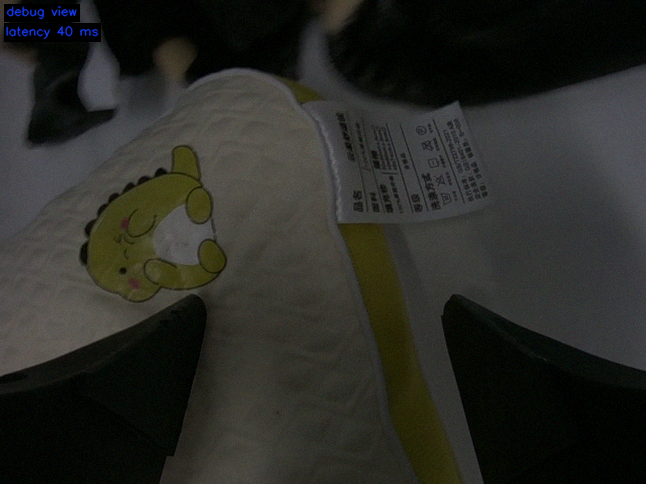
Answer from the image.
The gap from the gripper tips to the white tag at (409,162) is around 83 mm.
